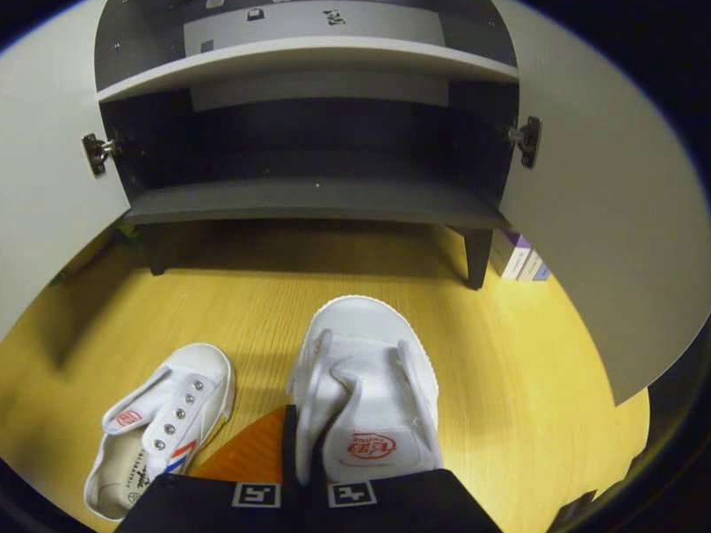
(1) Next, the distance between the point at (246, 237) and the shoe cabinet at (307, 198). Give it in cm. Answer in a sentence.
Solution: The distance from the point at (246, 237) to the shoe cabinet at (307, 198) is 19.7 centimeters.
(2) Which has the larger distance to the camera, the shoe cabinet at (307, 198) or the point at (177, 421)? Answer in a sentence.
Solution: Between the shoe cabinet at (307, 198) and the point at (177, 421), the one lying at greater depth is the shoe cabinet at (307, 198).
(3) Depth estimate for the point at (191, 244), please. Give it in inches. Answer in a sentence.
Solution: From the viewpoint of this photo, the point at (191, 244) is 16.0 inches away.
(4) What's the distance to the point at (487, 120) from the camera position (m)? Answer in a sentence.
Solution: The camera sees the point at (487, 120) at a depth of 0.277 meters.
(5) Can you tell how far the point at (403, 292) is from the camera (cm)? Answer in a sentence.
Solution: The camera is separated from the point at (403, 292) by 35.7 centimeters.
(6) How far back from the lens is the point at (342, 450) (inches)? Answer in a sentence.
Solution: The camera is separated from the point at (342, 450) by 3.4 inches.
